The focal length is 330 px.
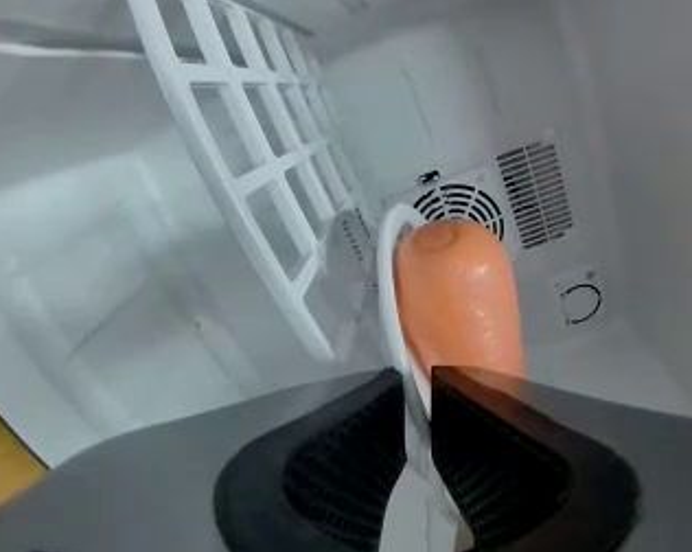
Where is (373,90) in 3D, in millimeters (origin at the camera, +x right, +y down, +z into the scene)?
(16, -134, 215)

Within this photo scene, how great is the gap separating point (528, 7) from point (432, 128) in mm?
116

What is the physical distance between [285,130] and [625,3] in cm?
18.5

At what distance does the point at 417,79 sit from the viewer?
205mm

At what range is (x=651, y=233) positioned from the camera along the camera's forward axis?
171 mm

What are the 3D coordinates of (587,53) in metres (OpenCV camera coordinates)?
(0.159, -0.146, 0.151)

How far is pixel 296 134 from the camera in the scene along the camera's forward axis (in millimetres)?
138

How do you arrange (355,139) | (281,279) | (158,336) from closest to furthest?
(281,279) → (355,139) → (158,336)

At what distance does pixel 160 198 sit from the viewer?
11.19 inches

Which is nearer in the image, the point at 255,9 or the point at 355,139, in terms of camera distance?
the point at 255,9

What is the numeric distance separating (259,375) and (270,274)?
29.3 cm

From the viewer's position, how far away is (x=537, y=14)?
6.27 inches

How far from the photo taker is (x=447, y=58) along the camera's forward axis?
7.58 inches

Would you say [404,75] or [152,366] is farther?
[152,366]

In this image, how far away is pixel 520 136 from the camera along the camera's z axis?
209 mm

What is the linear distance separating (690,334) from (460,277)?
201 mm

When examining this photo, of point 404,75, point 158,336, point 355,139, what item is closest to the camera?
point 404,75

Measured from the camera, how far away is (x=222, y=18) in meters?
0.106

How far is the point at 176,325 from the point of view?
30.0 cm

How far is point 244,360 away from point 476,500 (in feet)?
0.977

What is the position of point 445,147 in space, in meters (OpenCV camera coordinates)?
(0.073, -0.095, 0.226)

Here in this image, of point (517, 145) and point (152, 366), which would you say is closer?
point (517, 145)

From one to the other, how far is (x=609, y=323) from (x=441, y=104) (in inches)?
10.85
